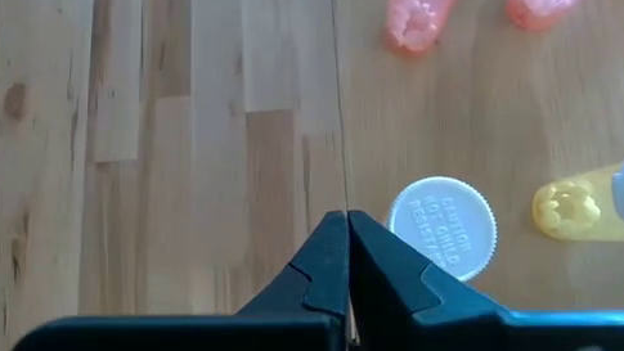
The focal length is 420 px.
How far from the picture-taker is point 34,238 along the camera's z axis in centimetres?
32.7

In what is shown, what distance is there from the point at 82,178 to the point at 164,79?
102 millimetres

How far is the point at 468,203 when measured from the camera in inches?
4.07

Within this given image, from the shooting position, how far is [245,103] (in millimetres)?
334

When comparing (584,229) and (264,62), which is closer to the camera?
(584,229)

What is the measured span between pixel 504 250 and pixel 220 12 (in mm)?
292

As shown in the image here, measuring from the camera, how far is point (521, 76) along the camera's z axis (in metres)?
0.171

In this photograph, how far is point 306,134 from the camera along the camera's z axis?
32.7 centimetres

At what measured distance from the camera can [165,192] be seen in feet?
1.072

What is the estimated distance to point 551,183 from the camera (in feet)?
0.531

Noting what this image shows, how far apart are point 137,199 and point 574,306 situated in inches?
11.50

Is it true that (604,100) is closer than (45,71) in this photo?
Yes

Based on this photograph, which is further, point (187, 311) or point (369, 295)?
point (187, 311)

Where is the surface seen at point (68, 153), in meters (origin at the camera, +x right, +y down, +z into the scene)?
(-0.198, -0.018, 0.336)

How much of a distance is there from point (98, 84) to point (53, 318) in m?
0.188

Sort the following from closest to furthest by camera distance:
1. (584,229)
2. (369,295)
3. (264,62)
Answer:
(369,295) < (584,229) < (264,62)

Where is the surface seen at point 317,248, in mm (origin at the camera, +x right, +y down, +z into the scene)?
(1, 14, 82)

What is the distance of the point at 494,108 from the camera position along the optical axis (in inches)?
6.66

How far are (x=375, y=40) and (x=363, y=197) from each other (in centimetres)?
6.8

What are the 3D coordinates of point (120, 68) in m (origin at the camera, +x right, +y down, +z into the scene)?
(-0.161, -0.090, 0.344)

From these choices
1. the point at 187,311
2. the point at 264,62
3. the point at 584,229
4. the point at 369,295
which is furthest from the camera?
the point at 264,62

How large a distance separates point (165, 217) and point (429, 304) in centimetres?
29.3

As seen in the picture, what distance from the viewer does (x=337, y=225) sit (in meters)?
0.095
